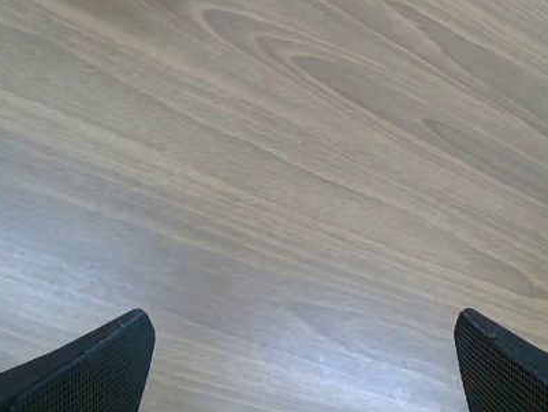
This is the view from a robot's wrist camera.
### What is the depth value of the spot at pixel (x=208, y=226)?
That's 28.6 cm.

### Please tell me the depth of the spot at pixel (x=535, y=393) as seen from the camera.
Approximately 8.8 cm.

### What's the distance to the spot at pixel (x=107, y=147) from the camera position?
The spot at pixel (x=107, y=147) sits about 28.2 cm away.

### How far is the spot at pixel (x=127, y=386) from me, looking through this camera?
I'd say 13.1 cm.

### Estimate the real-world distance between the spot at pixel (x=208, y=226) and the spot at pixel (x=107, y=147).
Straight line: 6.4 cm.

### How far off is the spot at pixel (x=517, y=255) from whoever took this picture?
Maybe 34.8 cm.

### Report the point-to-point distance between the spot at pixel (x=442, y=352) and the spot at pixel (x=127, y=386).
Straight line: 22.9 cm.

